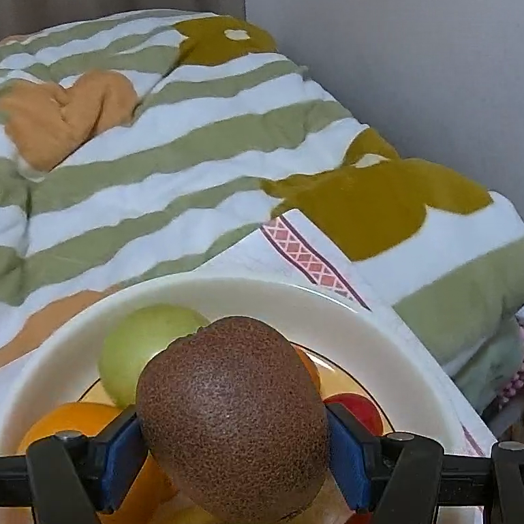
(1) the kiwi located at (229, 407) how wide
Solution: 4.8 cm
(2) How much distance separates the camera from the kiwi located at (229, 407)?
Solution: 12.7 cm
